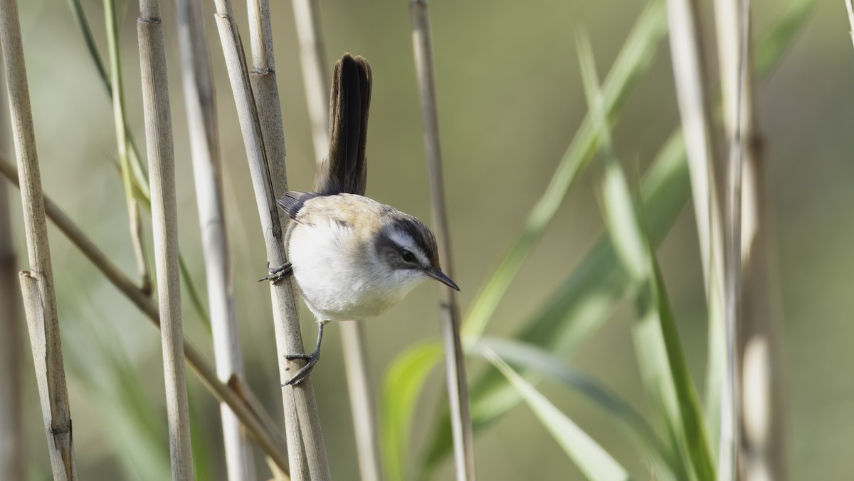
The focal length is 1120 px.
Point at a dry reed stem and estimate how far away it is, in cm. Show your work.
Pixel: (48, 380)
Opposite edges: (26, 271), (67, 479)
Span in pixels = sqrt((67 - 26)^2 + (479 - 271)^2) = 212 px
Actual span: about 6.8 cm
Distance from the camera = focal length * actual span / span in pixels = 1120 * 6.8 / 212 = 35.9 cm
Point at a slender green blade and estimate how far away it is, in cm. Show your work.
Pixel: (650, 298)
Opposite edges: (578, 45), (701, 479)
Span in pixels = sqrt((701 - 578)^2 + (479 - 45)^2) = 451 px
Actual span: about 16.2 cm
Distance from the camera = focal length * actual span / span in pixels = 1120 * 16.2 / 451 = 40.2 cm
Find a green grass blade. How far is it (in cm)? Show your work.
Pixel: (578, 295)
Opposite edges: (427, 475), (686, 159)
Span in pixels = sqrt((686 - 427)^2 + (475 - 159)^2) = 409 px
Actual span: about 16.1 cm
Distance from the camera = focal length * actual span / span in pixels = 1120 * 16.1 / 409 = 44.1 cm
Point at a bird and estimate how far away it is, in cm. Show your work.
Pixel: (351, 228)
Opposite edges: (307, 377), (349, 53)
Span in pixels = sqrt((349 - 307)^2 + (377 - 53)^2) = 327 px
Actual span: about 13.2 cm
Distance from the camera = focal length * actual span / span in pixels = 1120 * 13.2 / 327 = 45.2 cm
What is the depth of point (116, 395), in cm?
41.7
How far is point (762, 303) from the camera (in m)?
0.414
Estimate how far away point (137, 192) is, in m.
0.401
